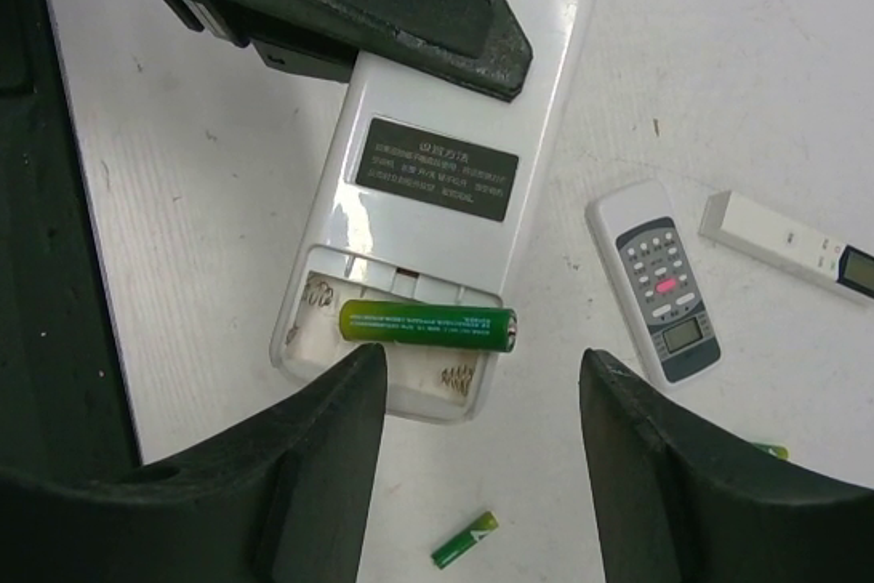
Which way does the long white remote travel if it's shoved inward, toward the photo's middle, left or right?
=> left
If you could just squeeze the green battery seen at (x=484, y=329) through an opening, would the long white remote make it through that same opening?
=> no
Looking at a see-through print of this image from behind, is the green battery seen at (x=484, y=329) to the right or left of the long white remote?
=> right
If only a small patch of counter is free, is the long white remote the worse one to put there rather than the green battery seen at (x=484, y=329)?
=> yes
